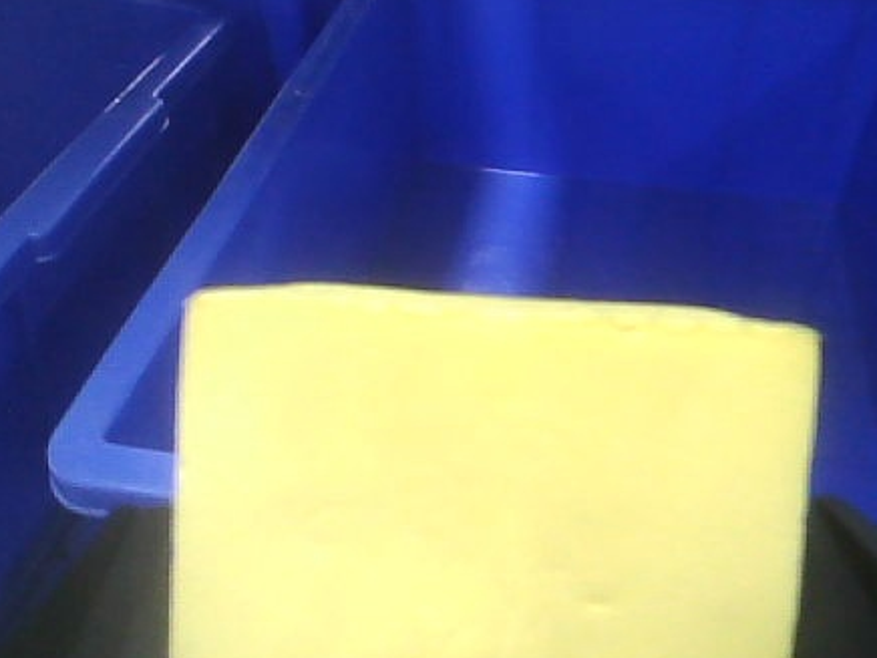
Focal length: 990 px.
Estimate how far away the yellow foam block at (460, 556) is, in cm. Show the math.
Actual size ~ 5.4 cm
Endpoints: (174, 545), (801, 571)
Size in pixels = sqrt((801 - 174)**2 + (571 - 545)**2) = 628 px
Distance from the camera = focal length * actual size / size in pixels = 990 * 5.4 / 628 = 8.5 cm
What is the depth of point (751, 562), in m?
0.086
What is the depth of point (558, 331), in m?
0.083
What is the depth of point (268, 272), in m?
0.447
